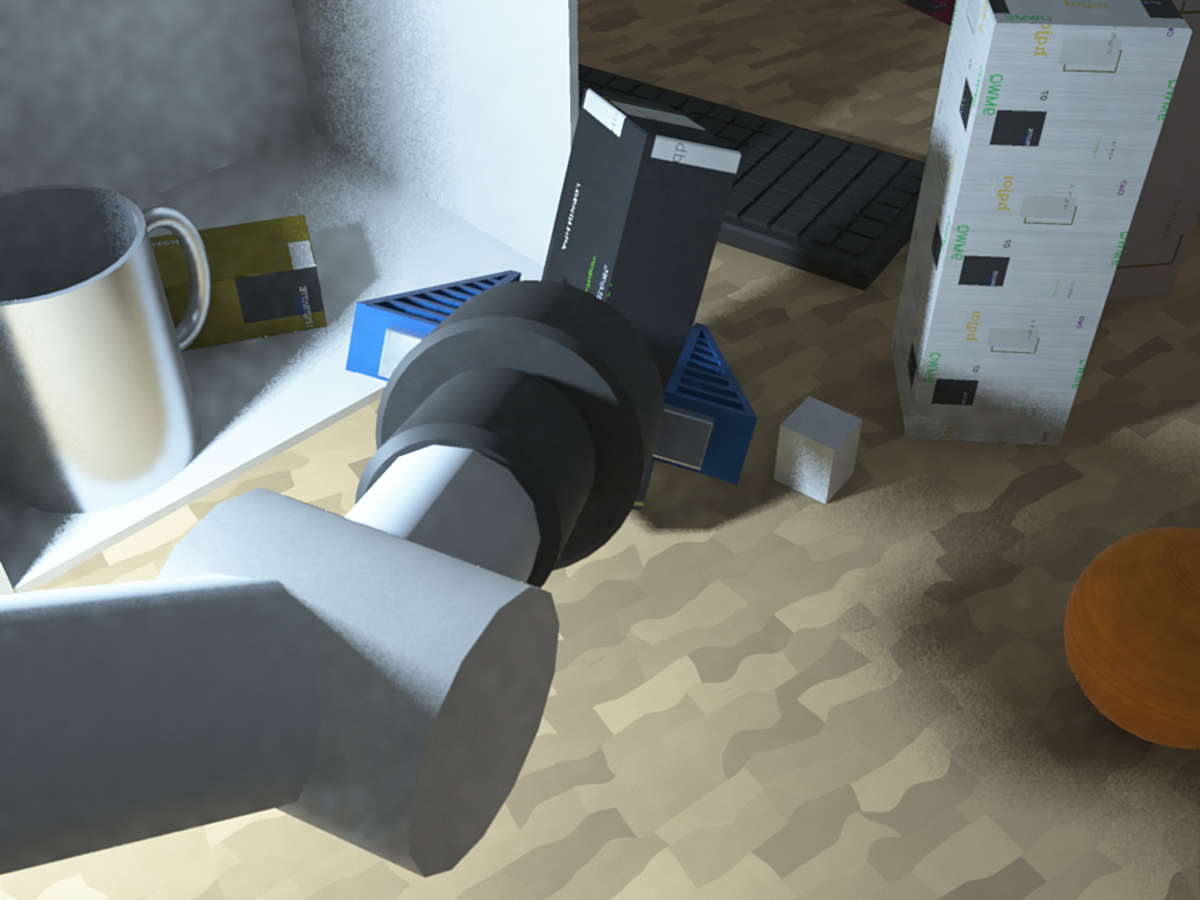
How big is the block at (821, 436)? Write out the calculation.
Actual size ≈ 4.1 cm
Endpoints: (798, 490), (834, 407)
Size in the image = √((834 - 798)² + (490 - 407)²) = 90 px
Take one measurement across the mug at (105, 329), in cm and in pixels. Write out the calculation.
Actual size ≈ 13.8 cm
Endpoints: (105, 189), (105, 509)
Size in the image = 509 - 189 = 320 px
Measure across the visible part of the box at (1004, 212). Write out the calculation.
Actual size ≈ 9.6 cm
Endpoints: (919, 196), (1125, 235)
Size in the image = √((1125 - 919)² + (235 - 196)²) = 210 px
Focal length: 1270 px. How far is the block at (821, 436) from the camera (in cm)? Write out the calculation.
Distance = focal length · actual size / size in the image = 1270 · 4.1 / 90 = 57.9 cm
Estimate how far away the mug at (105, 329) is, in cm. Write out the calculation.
Distance = focal length · actual size / size in the image = 1270 · 13.8 / 320 = 54.8 cm
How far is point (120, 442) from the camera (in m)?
0.541
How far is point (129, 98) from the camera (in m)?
0.718
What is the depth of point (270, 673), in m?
0.213
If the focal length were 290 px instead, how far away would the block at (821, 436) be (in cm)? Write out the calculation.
Distance = focal length · actual size / size in the image = 290 · 4.1 / 90 = 13.2 cm
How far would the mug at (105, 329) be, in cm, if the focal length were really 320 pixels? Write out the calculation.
Distance = focal length · actual size / size in the image = 320 · 13.8 / 320 = 13.8 cm
